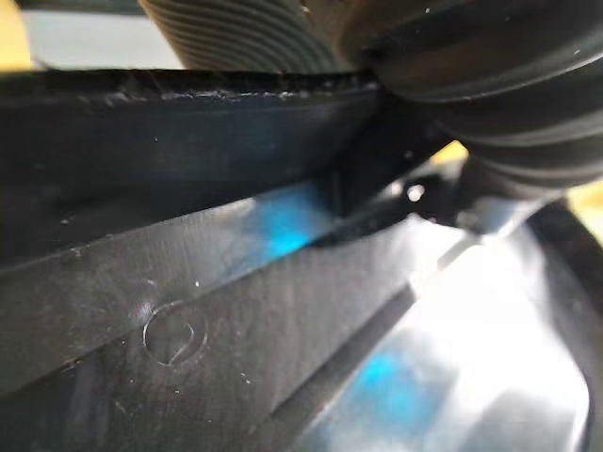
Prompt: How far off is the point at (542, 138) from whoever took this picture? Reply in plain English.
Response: The point at (542, 138) has a depth from the camera of 6.5 centimetres.

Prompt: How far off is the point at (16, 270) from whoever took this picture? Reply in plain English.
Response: The point at (16, 270) has a depth from the camera of 8.9 centimetres.

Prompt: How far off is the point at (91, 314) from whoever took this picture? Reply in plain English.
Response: The point at (91, 314) has a depth from the camera of 9.7 centimetres.

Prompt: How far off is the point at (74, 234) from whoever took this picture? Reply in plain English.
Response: The point at (74, 234) has a depth from the camera of 8.8 centimetres.

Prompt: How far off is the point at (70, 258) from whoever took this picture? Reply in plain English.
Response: The point at (70, 258) has a depth from the camera of 9.6 centimetres.

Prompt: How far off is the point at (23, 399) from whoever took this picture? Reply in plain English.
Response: The point at (23, 399) has a depth from the camera of 8.7 centimetres.

